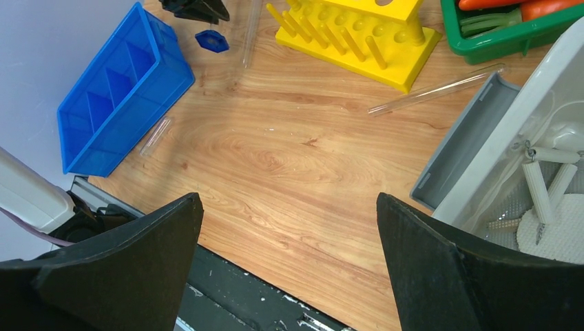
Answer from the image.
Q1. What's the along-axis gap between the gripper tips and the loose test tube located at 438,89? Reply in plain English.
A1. The axial distance from the jaws to the loose test tube located at 438,89 is 20.0 centimetres.

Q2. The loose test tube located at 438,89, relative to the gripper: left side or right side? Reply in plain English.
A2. To center on the loose test tube located at 438,89, the arm must translate right.

